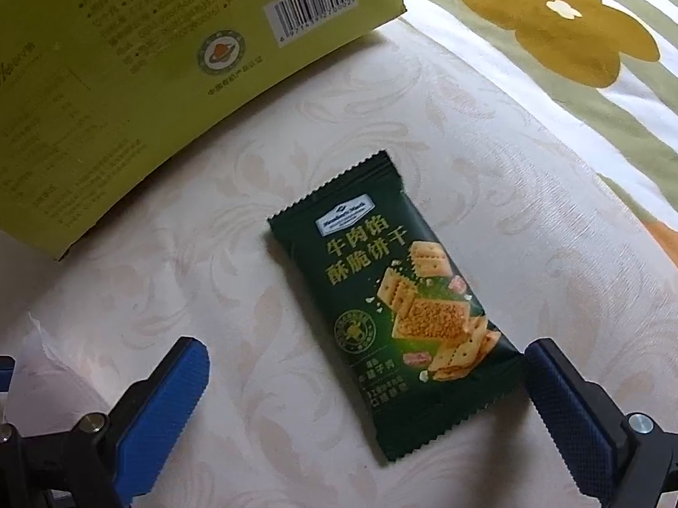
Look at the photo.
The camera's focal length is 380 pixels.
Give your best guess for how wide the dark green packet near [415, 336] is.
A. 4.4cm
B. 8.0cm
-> A
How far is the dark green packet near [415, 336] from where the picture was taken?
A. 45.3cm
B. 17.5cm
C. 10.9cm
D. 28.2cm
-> C
